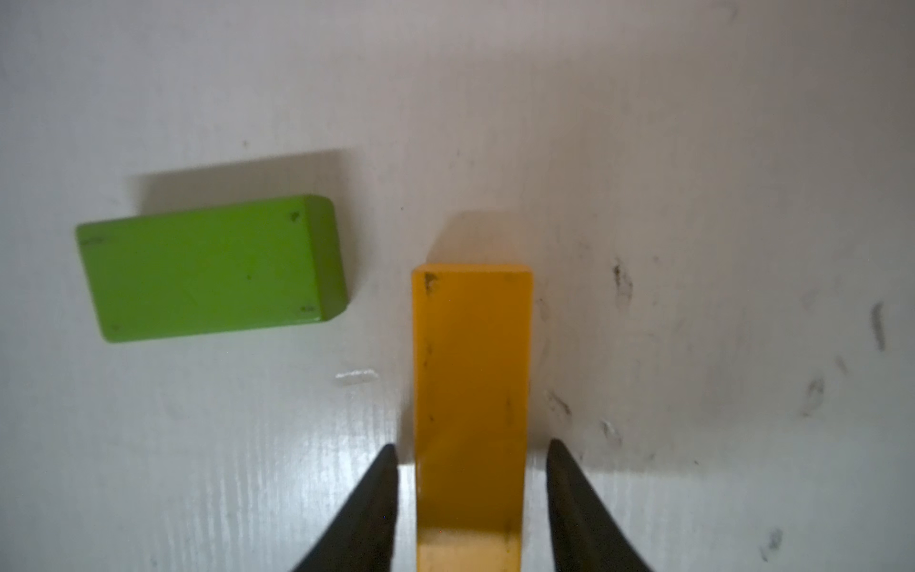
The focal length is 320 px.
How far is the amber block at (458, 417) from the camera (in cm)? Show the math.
Real span ≈ 2.6 cm
Edges: (413, 417), (526, 417)
Span in pixels = 526 - 413 = 113 px
Depth = focal length × real span / span in pixels = 320 × 2.6 / 113 = 7.4 cm
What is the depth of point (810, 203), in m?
0.085
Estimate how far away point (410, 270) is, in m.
0.091
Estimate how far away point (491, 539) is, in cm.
8.0
